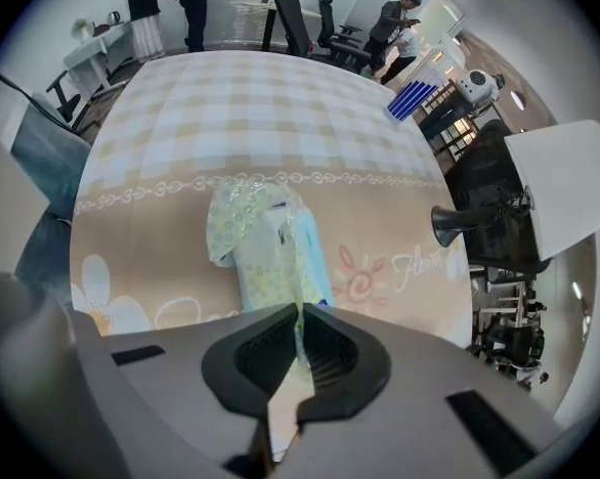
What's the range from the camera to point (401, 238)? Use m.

0.237m

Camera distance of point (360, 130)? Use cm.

25.9cm

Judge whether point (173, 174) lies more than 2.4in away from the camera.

yes

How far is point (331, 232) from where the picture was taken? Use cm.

20.0cm

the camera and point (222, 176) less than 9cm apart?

no

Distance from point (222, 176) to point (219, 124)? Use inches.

3.7in

